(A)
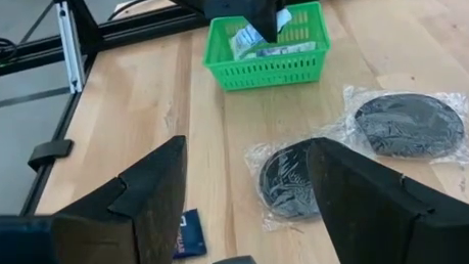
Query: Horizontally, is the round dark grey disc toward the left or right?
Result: right
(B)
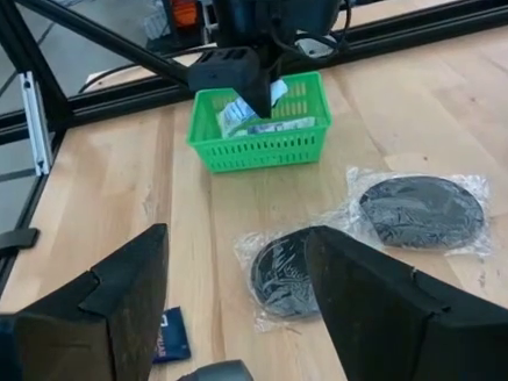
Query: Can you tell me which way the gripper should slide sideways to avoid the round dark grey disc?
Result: left
